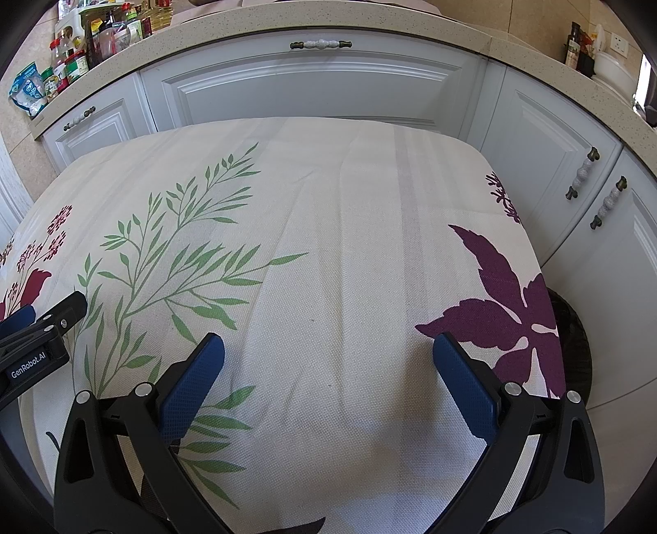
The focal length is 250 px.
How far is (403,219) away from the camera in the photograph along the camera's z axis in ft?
0.516

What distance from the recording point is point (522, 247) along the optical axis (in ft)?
0.481

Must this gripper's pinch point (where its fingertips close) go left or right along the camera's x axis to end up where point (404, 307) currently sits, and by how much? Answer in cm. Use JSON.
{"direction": "right", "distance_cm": 3.6}

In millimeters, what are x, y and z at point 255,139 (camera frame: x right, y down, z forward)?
(-76, -126, 228)

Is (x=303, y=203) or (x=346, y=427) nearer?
(x=346, y=427)

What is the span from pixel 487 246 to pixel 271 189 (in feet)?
0.515

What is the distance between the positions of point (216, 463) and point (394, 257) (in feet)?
0.456

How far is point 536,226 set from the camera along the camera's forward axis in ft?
1.333

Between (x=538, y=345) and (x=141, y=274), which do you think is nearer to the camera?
(x=538, y=345)

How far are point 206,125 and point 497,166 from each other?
0.620 m

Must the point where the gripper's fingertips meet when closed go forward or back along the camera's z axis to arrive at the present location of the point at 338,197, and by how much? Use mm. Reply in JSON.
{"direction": "forward", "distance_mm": 41}

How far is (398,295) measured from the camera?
125 mm

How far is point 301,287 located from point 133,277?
0.114 metres

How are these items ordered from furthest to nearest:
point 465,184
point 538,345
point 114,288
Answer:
point 465,184 > point 114,288 > point 538,345

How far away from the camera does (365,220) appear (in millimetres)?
156

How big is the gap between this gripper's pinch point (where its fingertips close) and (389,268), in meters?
0.047

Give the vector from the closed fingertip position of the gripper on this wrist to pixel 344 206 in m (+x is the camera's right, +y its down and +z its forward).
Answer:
(0.008, -0.074, 0.035)

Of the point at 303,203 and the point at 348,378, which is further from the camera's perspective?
the point at 303,203

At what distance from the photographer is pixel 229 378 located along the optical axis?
0.099m

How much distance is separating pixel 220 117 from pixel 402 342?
561mm

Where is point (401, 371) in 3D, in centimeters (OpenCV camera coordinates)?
(3.2, 4.8, 10.3)

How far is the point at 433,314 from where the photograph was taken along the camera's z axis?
11.9cm

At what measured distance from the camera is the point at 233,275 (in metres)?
0.132

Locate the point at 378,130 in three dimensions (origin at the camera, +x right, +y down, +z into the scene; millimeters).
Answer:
(52, -143, 240)

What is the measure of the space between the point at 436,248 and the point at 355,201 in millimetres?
62

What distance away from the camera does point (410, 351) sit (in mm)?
108

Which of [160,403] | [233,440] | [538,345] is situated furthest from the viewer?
[538,345]
